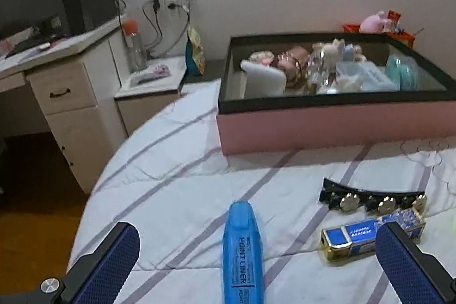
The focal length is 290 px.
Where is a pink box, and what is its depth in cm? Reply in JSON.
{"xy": [429, 111], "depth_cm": 26.0}
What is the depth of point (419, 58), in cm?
34.5
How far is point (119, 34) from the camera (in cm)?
115.1
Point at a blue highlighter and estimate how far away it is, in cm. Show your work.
Position in the image: (242, 241)
Edges: (222, 269), (262, 267)
Size in pixels = √((262 − 222)² + (269 − 267)²) = 40 px
Actual size ≈ 2.5 cm
Depth = focal length × actual size / size in pixels = 290 × 2.5 / 40 = 18.1 cm
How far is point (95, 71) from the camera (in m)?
0.95
